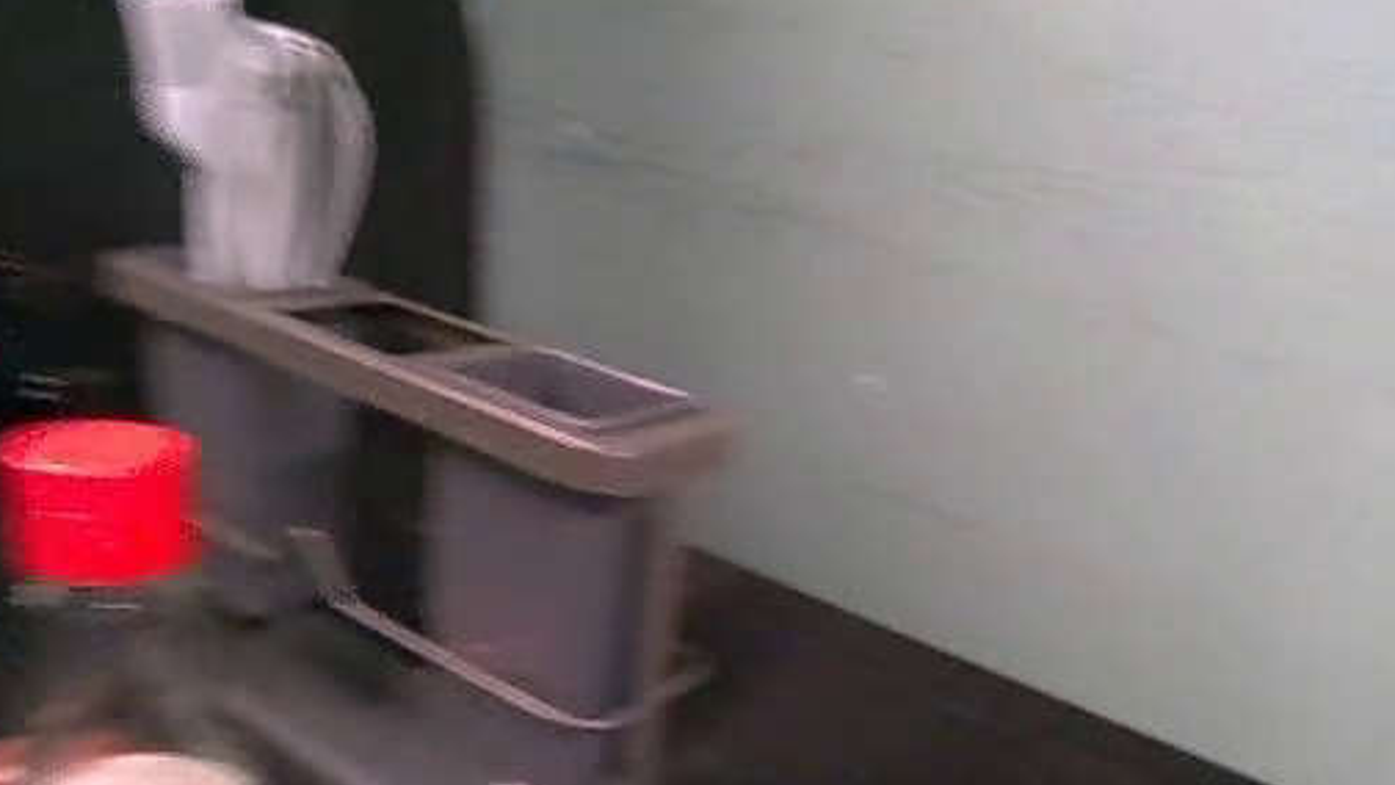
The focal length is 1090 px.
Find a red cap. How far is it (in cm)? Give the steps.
Pixel: (98, 498)
Edges: (93, 421), (93, 584)
Size in the image = 584 − 421 = 163 px
True size ≈ 3.1 cm
Distance from the camera = focal length × true size ÷ size in the image = 1090 × 3.1 ÷ 163 = 20.7 cm
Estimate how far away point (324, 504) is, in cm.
40.8
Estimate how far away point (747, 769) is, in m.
0.440
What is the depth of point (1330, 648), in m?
0.732
